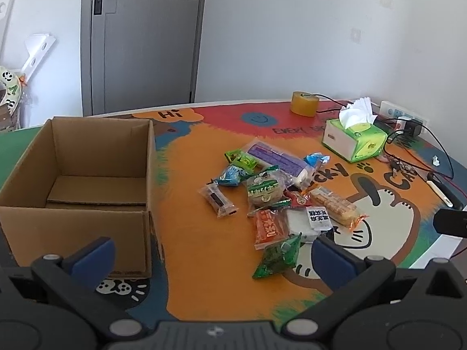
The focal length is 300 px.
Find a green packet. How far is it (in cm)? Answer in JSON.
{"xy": [278, 255], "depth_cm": 30.7}
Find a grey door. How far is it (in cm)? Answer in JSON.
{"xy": [145, 3], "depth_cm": 174.9}
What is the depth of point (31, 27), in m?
1.45
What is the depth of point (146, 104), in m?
2.15
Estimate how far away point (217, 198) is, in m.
0.41
